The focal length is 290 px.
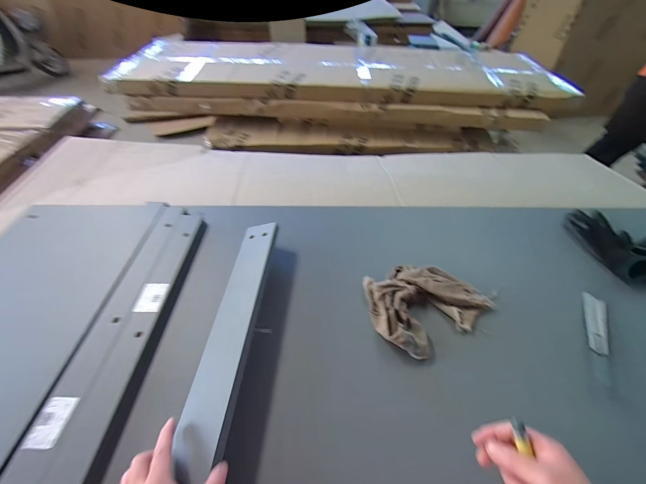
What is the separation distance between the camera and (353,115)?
47.77 inches

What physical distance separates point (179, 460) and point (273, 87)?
1.23 metres

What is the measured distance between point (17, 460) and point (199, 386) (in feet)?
0.72

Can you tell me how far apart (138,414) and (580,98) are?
181.6 centimetres

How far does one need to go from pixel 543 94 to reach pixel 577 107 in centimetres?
16.5

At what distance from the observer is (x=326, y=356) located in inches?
29.05

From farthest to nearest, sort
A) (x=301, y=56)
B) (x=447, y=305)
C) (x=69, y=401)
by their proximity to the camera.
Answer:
1. (x=301, y=56)
2. (x=447, y=305)
3. (x=69, y=401)

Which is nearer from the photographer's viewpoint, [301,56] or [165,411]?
[165,411]

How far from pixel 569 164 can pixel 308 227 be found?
0.98 meters

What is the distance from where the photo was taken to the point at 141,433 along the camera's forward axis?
42.0 cm

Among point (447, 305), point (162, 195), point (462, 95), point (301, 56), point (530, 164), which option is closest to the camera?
point (447, 305)

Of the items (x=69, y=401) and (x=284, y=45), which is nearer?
(x=69, y=401)

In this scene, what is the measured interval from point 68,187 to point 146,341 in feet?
1.91

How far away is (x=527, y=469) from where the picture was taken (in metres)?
0.29

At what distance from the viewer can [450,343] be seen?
50.9cm

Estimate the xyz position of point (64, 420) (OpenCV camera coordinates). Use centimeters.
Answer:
(-35.0, 24.1, 39.4)

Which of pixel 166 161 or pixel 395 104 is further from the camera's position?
pixel 395 104

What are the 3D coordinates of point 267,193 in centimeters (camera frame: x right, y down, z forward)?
(-15.7, -13.6, 81.8)

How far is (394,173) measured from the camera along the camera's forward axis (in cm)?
93.1

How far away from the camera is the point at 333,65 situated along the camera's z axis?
1.31 m

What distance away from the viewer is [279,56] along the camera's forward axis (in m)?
1.38

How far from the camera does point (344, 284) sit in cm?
79.4

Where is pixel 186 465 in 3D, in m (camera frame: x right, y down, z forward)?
(-0.165, 0.270, 0.352)
